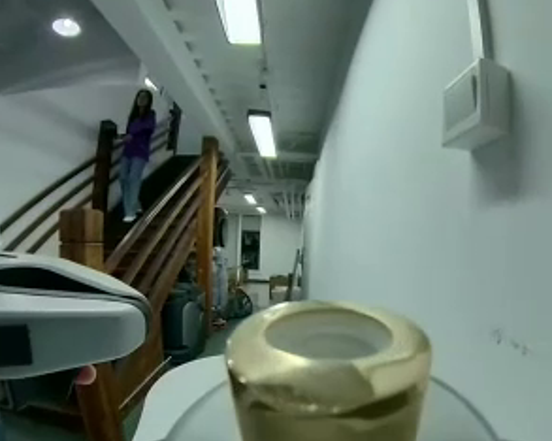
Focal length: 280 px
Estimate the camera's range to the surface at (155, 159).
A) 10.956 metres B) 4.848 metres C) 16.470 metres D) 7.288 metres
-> B)
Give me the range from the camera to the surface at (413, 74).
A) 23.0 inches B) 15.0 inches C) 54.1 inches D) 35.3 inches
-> A)
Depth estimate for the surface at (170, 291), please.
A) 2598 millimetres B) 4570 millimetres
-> A)
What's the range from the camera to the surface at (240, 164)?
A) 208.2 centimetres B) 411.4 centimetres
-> B)
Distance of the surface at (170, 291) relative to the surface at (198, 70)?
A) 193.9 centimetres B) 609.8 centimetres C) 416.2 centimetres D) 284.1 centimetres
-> A)
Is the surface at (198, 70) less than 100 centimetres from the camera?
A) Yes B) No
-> B)
